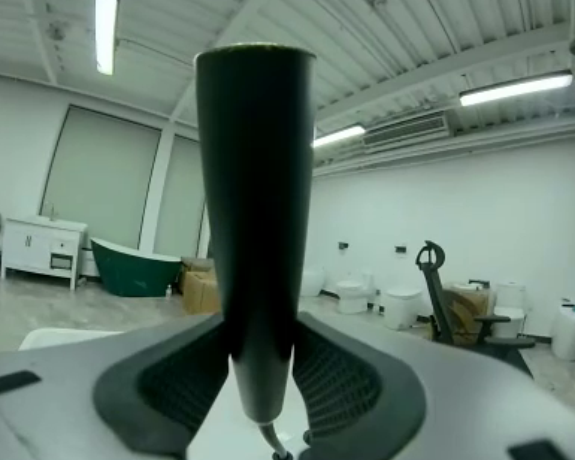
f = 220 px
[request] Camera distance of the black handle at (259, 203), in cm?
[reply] approx. 7.0 centimetres
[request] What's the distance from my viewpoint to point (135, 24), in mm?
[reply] approx. 1375 millimetres
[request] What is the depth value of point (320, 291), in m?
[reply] approx. 4.492 metres
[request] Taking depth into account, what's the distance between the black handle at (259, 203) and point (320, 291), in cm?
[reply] approx. 464.2 centimetres
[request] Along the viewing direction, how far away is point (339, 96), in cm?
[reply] approx. 258.4 centimetres
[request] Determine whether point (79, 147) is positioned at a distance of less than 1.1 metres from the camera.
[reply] no
